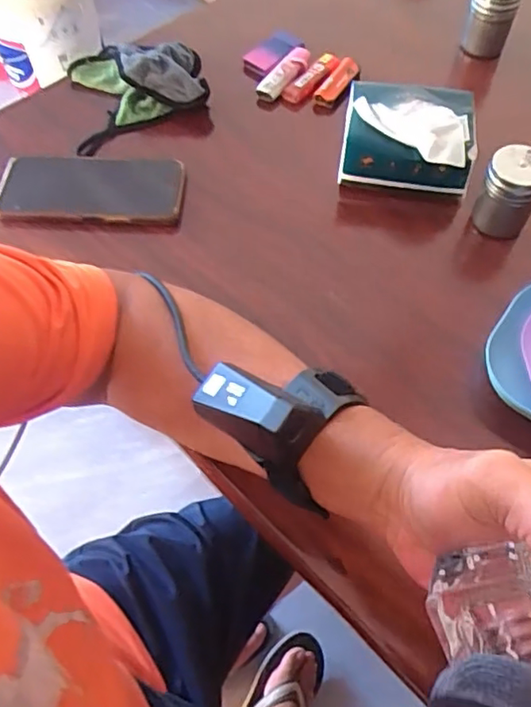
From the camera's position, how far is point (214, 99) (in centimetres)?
66.1

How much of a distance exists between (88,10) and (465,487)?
1537 mm

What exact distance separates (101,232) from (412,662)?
0.426 meters

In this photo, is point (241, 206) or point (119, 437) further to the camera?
point (119, 437)

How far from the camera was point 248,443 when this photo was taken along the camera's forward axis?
0.964 ft

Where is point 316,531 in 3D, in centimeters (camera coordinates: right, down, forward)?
(3.5, 12.2, 40.2)

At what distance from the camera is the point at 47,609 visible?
13.93 inches

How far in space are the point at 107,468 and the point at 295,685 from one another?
1.776ft

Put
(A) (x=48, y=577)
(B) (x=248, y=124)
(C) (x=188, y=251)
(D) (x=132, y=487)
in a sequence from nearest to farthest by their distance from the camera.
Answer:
(A) (x=48, y=577) → (C) (x=188, y=251) → (B) (x=248, y=124) → (D) (x=132, y=487)

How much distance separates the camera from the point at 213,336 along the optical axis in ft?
1.193

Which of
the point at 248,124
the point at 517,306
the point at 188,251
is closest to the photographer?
the point at 517,306

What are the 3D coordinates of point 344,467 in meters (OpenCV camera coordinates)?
(0.042, 0.060, 0.306)

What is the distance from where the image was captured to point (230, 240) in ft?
1.749

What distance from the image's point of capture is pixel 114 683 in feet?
1.247

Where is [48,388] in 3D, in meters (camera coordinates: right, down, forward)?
(-0.123, 0.020, 0.339)

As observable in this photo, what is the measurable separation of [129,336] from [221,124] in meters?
0.369

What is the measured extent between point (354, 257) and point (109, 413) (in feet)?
2.665

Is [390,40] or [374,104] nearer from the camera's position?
[374,104]

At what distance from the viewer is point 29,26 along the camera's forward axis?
55.18 inches

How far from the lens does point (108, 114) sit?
24.00 inches

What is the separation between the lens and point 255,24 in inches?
26.72

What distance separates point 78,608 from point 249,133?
1.614 feet

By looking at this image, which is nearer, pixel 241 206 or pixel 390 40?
pixel 241 206
